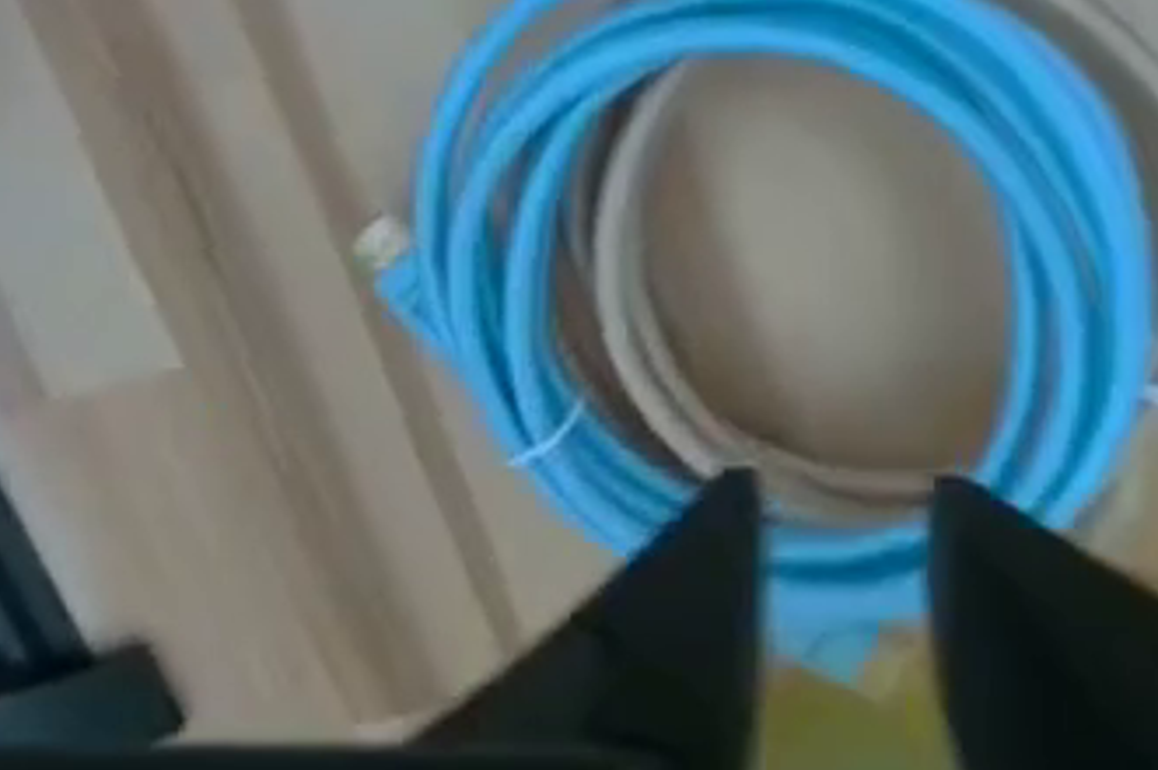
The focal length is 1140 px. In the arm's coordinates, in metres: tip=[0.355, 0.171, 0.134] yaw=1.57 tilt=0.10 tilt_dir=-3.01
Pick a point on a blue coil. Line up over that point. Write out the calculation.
Blue coil: at (792, 253)
Where the gripper would land: (802, 239)
Error right in the picture ≈ -0.002 m
Error up in the picture ≈ -0.003 m
Picture right, in the arm's axes = (cos(yaw), sin(yaw)) = (cos(1.57), sin(1.57)) = (0.001, 1.000)
Picture up, in the arm's axes = (-sin(yaw), cos(yaw)) = (-1.000, 0.001)
Move = error right × picture right + error up × picture up = -0.002 × (0.001, 1.000) + (-0.003) × (-1.000, 0.001) = (0.003, -0.002) m
Goal = tip + move = (0.355, 0.171) + (0.003, -0.002) = (0.358, 0.169) m
Length of the move = √(0.003² + (-0.002)²) = 0.004 m
Lined up before the move (within 0.02 m)? 0.004 < 0.02, so yes
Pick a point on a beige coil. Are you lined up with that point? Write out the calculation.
Beige coil: at (673, 299)
Where the gripper would land: (802, 239)
Error right in the picture ≈ -0.028 m
Error up in the picture ≈ -0.014 m
Picture right, in the arm's axes = (cos(yaw), sin(yaw)) = (cos(1.57), sin(1.57)) = (0.001, 1.000)
Picture up, in the arm's axes = (-sin(yaw), cos(yaw)) = (-1.000, 0.001)
Move = error right × picture right + error up × picture up = -0.028 × (0.001, 1.000) + (-0.014) × (-1.000, 0.001) = (0.014, -0.028) m
Goal = tip + move = (0.355, 0.171) + (0.014, -0.028) = (0.369, 0.143) m
Length of the move = √(0.014² + (-0.028)²) = 0.031 m
Lined up (within 0.02 m)? 0.031 ≥ 0.02, so no
